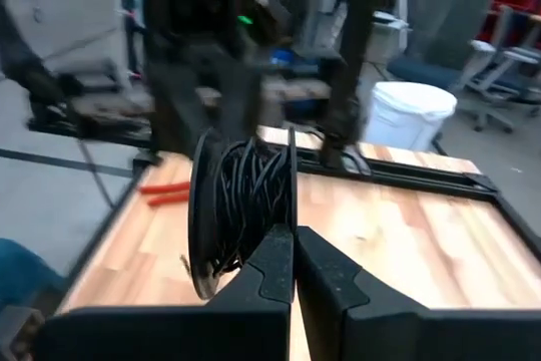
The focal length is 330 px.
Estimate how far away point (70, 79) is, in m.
0.196
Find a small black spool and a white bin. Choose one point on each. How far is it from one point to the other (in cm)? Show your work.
Small black spool: pixel (244, 176), depth ≈ 12.3 cm
White bin: pixel (412, 105), depth ≈ 164.7 cm
Offset across the image ≈ 86.1 cm
Depth offset = 164.7 − 12.3 = 152.4 cm
Distance = √(offset across the image² + depth offset²) = √(86.1² + 152.4²) = 175.0 cm
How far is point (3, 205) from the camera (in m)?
1.501
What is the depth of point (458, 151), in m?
2.720
